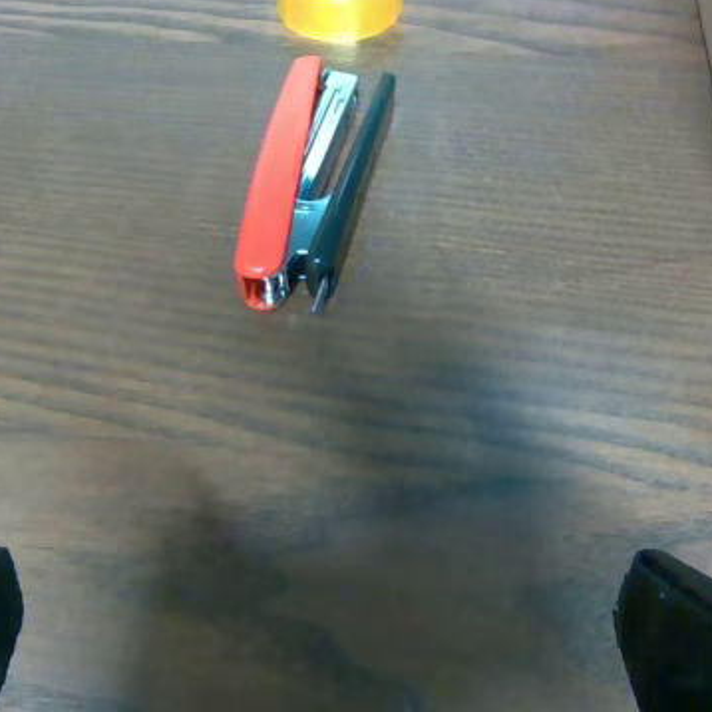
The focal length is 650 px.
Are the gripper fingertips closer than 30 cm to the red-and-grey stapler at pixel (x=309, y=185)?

Yes

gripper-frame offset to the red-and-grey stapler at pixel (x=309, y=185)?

Left: 0.1 cm, up: 2.9 cm and forward: 14.2 cm

